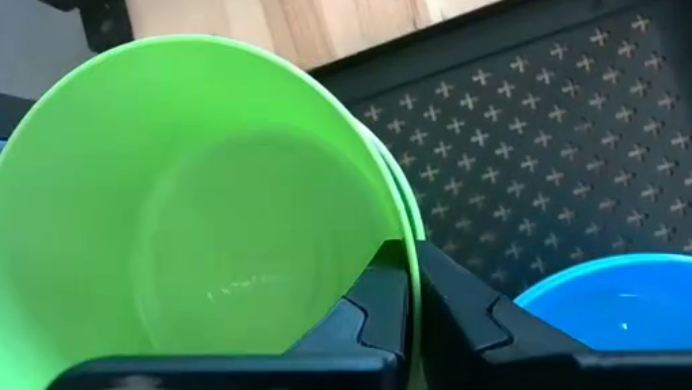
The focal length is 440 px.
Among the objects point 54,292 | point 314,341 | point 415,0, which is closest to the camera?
point 314,341

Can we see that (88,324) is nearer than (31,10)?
Yes

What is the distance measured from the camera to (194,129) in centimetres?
14.1

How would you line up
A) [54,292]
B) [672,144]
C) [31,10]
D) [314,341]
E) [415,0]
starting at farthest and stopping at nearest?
[31,10] > [415,0] > [672,144] > [54,292] > [314,341]

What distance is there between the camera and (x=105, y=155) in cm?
13.5

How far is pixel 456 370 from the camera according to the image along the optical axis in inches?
2.78

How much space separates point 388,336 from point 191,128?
0.103 m

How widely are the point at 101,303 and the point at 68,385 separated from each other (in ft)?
0.416

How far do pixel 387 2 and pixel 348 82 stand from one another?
0.039m

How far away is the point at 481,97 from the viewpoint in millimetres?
180

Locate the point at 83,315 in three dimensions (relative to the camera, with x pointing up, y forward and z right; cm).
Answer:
(-3.7, 14.1, -8.0)

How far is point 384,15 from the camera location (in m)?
0.191

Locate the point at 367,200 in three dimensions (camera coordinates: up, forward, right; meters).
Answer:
(-0.002, 0.137, 0.007)

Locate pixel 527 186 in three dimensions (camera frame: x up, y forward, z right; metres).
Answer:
(0.003, 0.175, 0.074)

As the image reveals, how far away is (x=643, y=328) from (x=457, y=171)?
92 mm

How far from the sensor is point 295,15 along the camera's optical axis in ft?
0.664

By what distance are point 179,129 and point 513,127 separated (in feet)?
0.413

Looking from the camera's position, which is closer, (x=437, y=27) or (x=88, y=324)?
(x=88, y=324)

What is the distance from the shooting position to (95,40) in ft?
0.748

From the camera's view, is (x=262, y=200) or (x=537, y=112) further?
(x=537, y=112)

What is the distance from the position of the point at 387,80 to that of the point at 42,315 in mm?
146

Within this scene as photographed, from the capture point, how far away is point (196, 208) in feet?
0.497

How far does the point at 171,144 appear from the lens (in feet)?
0.470
